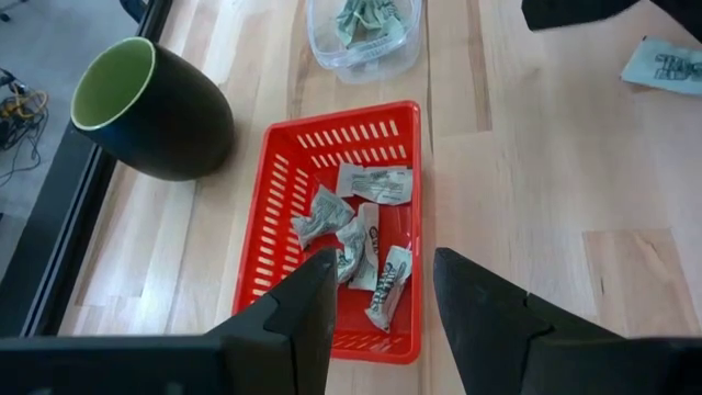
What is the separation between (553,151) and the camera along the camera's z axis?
0.773 feet

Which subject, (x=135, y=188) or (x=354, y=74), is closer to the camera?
(x=354, y=74)

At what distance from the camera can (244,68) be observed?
386 mm

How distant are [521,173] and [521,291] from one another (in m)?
0.183

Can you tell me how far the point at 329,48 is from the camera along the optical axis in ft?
1.115

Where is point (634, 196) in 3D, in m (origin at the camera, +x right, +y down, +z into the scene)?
(0.167, -0.002, 0.209)

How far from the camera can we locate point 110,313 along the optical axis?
1.058 ft

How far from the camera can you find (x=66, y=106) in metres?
2.173

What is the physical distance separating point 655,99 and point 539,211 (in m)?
0.104

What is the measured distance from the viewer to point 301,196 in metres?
0.278

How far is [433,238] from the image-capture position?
243 millimetres

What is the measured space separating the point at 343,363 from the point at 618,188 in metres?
0.204

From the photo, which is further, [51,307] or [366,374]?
[51,307]

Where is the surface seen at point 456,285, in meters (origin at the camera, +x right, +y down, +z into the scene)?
(0.025, 0.021, 0.087)

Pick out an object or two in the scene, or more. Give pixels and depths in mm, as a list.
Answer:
- red basket (287, 187): 266 mm

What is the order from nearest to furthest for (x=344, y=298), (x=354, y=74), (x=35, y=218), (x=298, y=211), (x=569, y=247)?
(x=569, y=247)
(x=344, y=298)
(x=298, y=211)
(x=354, y=74)
(x=35, y=218)

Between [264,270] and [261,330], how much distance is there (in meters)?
0.183

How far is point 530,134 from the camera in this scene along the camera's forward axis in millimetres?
246
